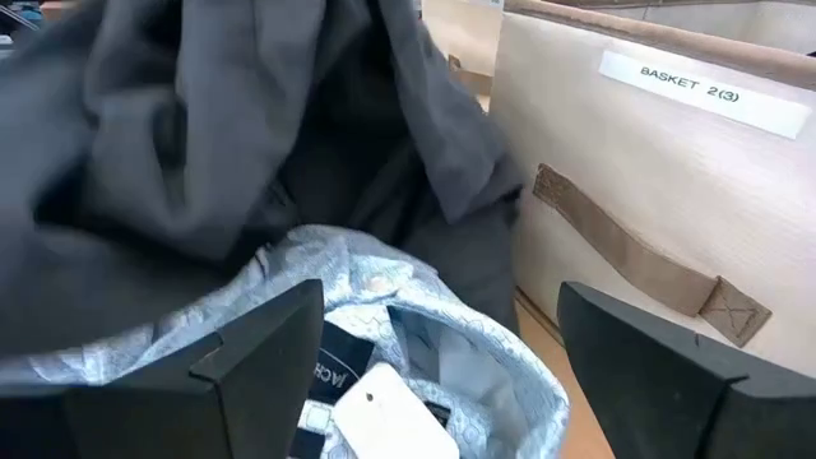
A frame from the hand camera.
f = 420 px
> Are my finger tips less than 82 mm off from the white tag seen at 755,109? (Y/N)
N
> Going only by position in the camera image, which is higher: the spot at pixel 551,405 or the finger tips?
the finger tips
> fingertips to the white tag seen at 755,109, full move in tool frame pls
125 mm to the right, 44 mm up and 73 mm forward
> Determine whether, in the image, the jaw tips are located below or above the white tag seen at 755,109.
below
